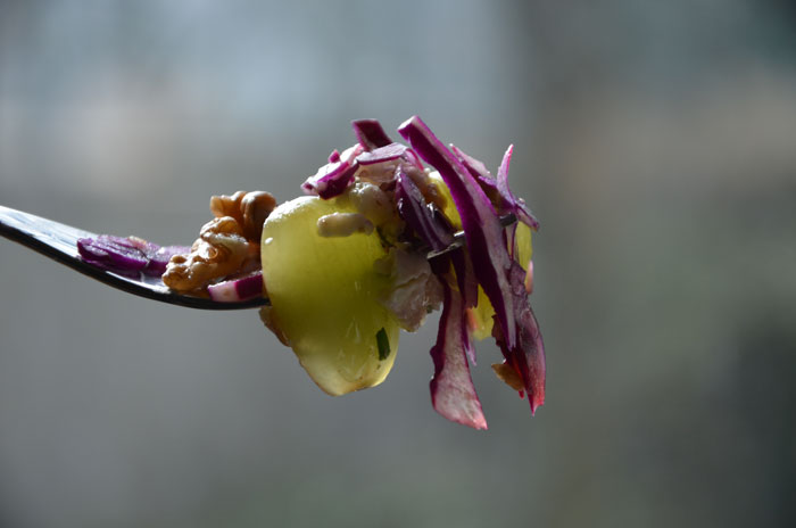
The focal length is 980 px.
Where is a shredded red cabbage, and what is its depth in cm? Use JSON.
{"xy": [471, 221], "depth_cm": 11.1}
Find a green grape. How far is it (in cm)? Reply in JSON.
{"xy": [329, 295], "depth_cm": 11.4}
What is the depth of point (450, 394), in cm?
11.5
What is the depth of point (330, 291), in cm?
11.4
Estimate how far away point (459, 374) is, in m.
0.116
